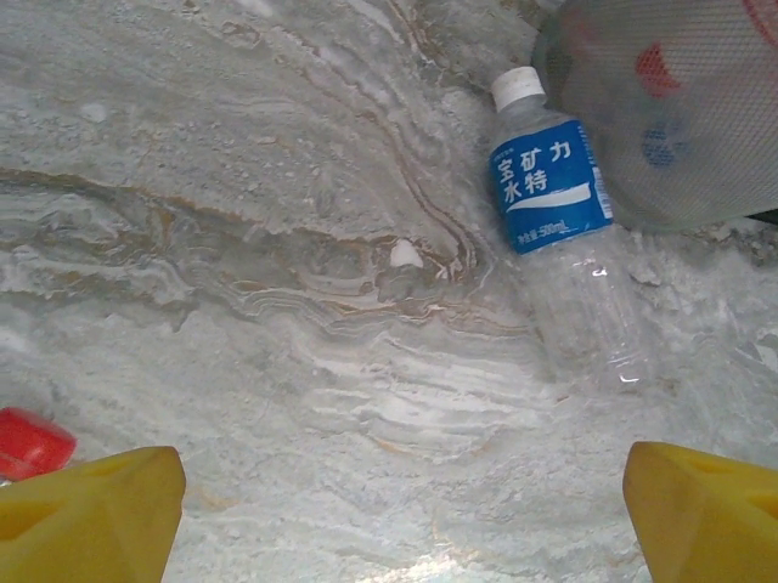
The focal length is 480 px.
Input: I'd like the real length of the blue-labelled bottle, please.
a) 17 in
b) 8 in
Output: b
Input: The blue-labelled bottle less wide than 1.2 in?
a) No
b) Yes
Output: a
